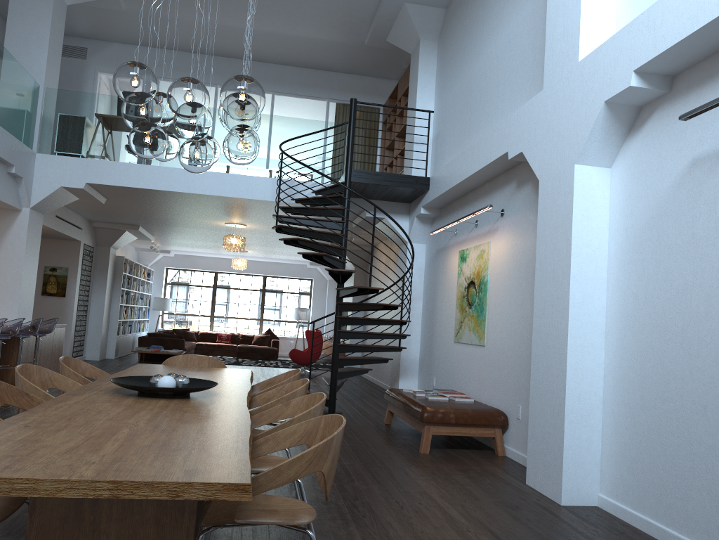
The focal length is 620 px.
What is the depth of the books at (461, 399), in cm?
689.7
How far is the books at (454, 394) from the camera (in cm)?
722.2
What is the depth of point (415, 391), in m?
7.42
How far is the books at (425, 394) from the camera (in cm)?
712.7
